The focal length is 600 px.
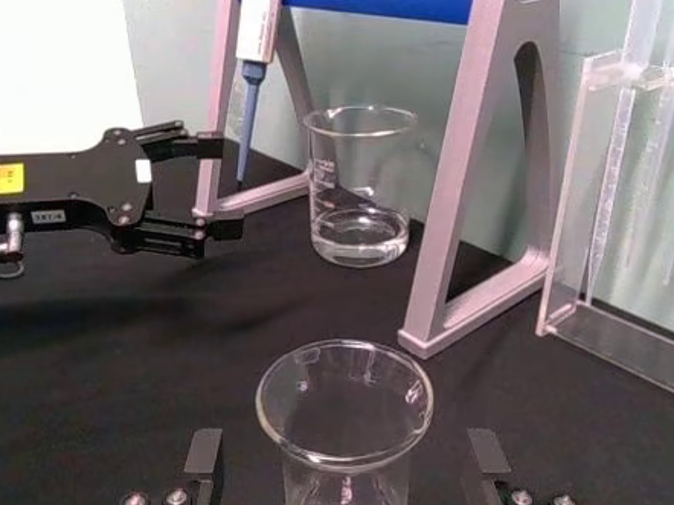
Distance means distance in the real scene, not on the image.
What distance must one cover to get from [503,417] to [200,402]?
7.07 inches

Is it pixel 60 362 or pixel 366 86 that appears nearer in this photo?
pixel 60 362

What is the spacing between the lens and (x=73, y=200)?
13.10 inches

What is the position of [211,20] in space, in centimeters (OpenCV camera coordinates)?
(-16.6, -30.6, 78.6)

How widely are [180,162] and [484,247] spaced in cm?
40.4

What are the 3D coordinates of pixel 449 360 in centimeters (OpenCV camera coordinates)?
(7.3, 7.1, 39.7)

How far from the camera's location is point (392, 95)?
0.570m

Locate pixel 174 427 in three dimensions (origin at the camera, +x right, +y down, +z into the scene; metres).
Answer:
(-0.094, 0.101, 0.341)

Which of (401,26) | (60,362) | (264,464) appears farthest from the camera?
(401,26)

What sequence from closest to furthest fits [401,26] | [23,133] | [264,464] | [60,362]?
[264,464], [60,362], [401,26], [23,133]

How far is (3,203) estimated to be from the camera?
321mm

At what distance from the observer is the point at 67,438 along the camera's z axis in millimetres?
335

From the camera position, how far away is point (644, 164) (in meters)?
0.397

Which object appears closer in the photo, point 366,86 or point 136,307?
point 136,307

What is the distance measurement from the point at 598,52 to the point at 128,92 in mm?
864

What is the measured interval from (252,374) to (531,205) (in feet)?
0.797

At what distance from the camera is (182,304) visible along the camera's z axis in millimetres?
459

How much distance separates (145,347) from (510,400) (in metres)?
0.242

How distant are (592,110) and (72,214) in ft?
1.005

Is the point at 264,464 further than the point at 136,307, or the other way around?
the point at 136,307

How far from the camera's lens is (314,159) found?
0.485 m

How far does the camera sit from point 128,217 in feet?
1.088

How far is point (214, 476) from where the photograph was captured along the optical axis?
147 millimetres
